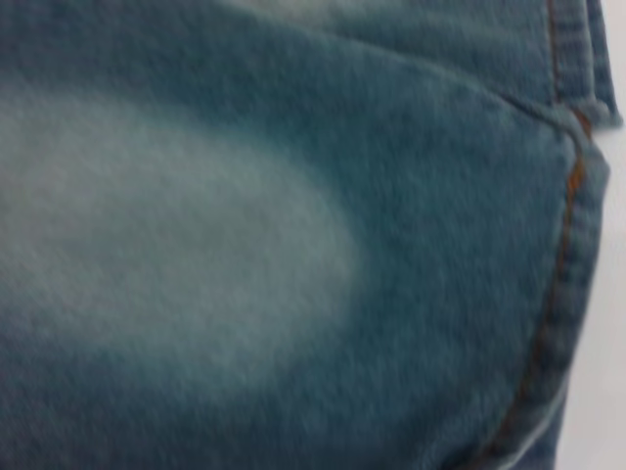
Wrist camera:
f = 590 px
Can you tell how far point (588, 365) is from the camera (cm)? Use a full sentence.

The camera is separated from point (588, 365) by 21.0 cm.

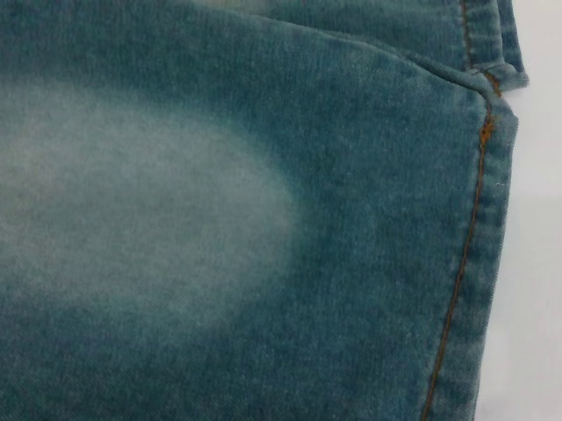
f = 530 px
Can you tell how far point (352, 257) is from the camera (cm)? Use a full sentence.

The camera is separated from point (352, 257) by 21.1 cm.

